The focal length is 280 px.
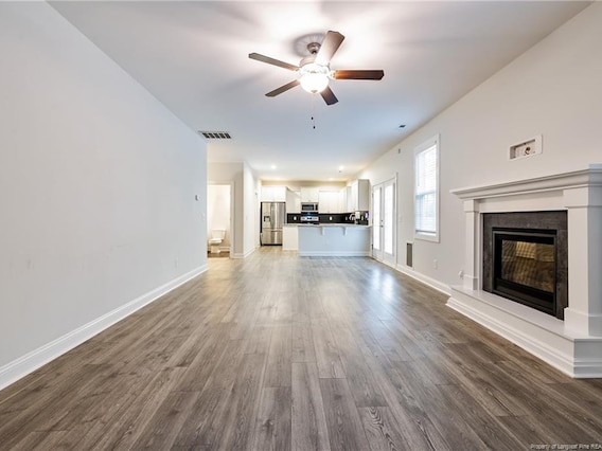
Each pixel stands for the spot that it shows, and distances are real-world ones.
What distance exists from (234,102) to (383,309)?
3292 mm

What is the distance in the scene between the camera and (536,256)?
2607mm

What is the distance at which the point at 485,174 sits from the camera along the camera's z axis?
323 cm

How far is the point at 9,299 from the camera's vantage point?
1.85 m

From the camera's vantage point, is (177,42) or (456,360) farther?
(177,42)

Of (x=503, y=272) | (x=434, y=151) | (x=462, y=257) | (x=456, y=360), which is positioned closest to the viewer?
(x=456, y=360)

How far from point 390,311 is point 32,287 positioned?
3217 millimetres

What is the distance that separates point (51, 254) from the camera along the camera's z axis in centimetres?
217

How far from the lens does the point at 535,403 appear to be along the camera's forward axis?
159 cm

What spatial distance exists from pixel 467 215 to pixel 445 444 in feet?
8.97

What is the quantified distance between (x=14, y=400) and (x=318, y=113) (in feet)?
13.7

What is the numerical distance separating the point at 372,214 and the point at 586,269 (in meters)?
6.21

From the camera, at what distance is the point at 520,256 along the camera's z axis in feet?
9.14

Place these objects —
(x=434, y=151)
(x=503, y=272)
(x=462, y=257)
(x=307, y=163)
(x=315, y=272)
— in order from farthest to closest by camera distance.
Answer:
(x=307, y=163), (x=315, y=272), (x=434, y=151), (x=462, y=257), (x=503, y=272)

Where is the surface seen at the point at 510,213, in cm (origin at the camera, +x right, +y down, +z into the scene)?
(213, -12, 283)

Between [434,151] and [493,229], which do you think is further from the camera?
[434,151]

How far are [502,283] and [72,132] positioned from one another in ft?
14.3

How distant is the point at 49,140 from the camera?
215 cm

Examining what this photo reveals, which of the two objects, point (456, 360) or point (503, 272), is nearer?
point (456, 360)

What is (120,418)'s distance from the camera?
1502 mm

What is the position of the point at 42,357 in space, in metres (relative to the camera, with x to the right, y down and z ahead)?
(-1.87, 0.96, 2.08)

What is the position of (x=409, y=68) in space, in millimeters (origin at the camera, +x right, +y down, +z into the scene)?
(1150, -1659, 2955)

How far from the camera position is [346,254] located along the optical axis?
8.24 metres
